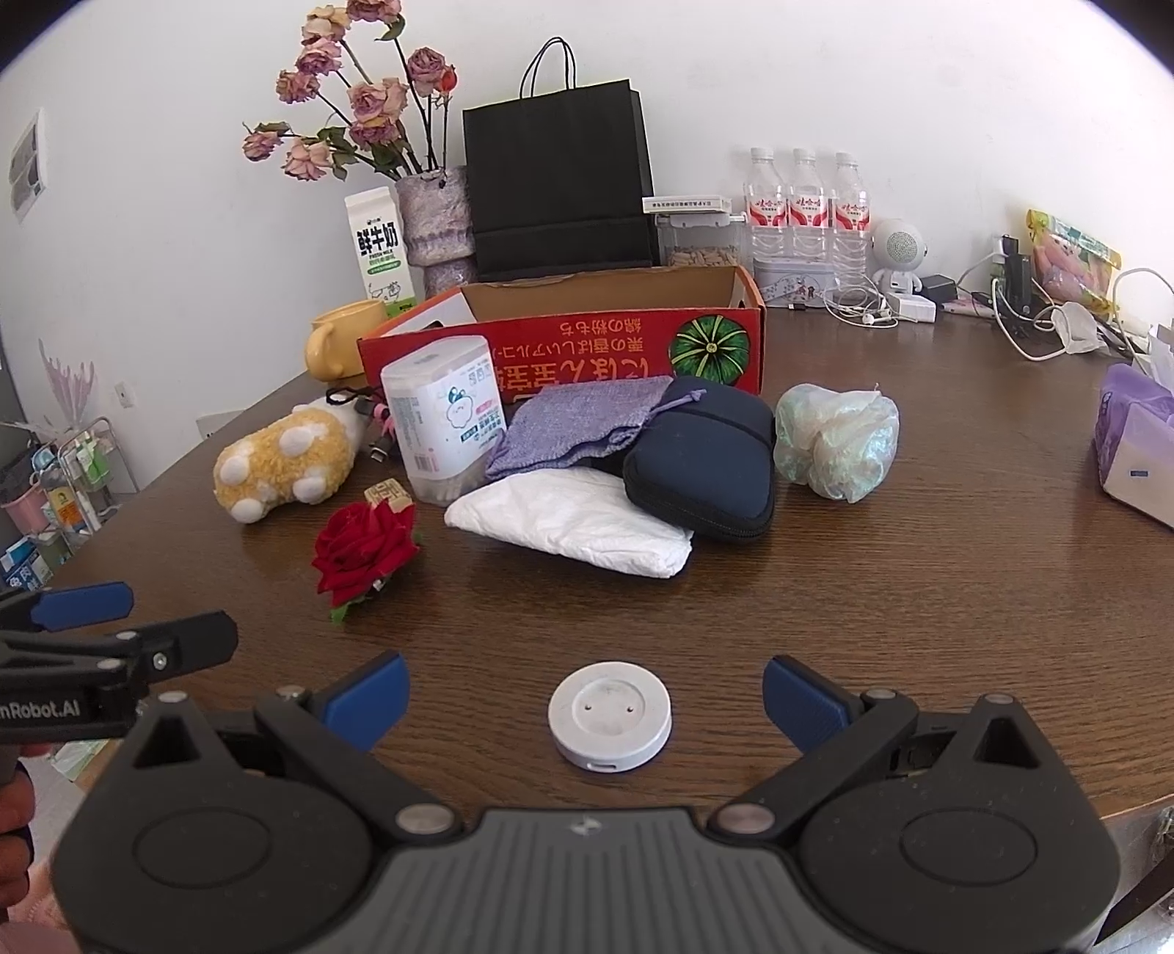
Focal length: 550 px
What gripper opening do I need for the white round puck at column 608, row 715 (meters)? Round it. About 0.04 m across.
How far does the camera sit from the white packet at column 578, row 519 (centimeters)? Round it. I'd say 24 cm.
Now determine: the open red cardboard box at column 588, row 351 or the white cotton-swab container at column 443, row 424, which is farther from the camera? The open red cardboard box is the more distant one.
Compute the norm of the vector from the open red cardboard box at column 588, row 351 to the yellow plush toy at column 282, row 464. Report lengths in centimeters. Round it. Approximately 23 cm.
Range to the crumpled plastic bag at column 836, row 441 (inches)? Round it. 9 in, roughly.
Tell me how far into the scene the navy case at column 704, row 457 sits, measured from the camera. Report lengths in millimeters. Somewhere near 248 mm.
